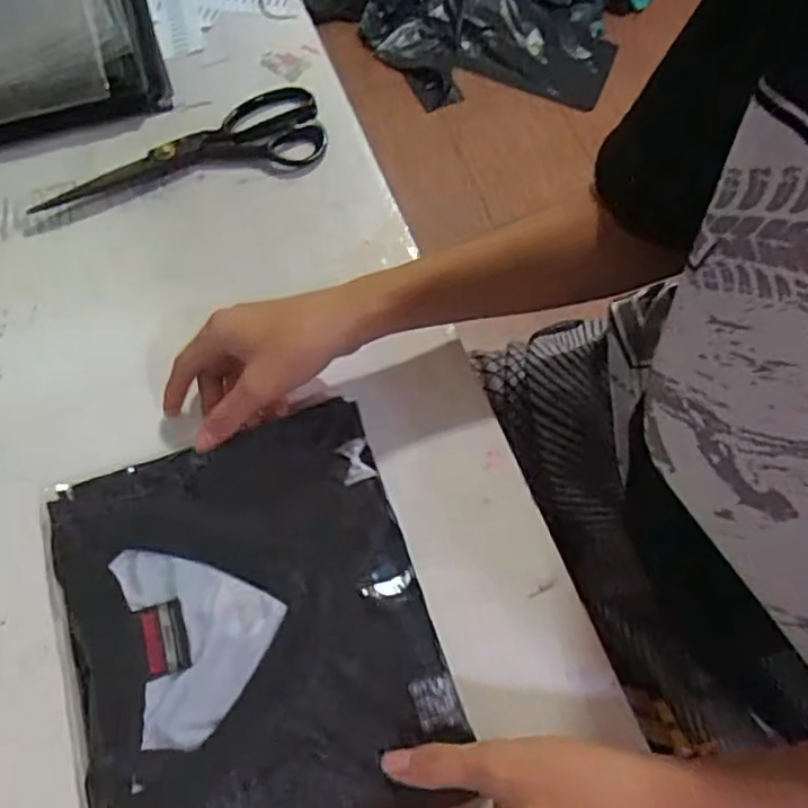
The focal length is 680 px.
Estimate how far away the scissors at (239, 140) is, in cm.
56.8
